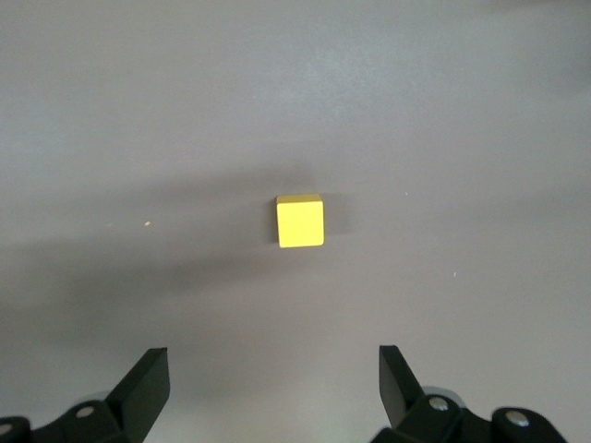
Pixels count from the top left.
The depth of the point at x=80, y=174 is 412 mm.
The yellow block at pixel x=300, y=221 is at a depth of 398 mm.
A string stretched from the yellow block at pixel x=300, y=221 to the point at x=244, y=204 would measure 78 mm.
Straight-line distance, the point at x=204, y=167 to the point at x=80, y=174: 144 mm.
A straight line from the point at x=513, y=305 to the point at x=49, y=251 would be 607 mm long.
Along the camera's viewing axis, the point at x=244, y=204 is 431 mm out.
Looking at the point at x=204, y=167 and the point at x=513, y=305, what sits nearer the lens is the point at x=204, y=167.
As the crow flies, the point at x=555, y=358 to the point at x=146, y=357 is 584 mm.
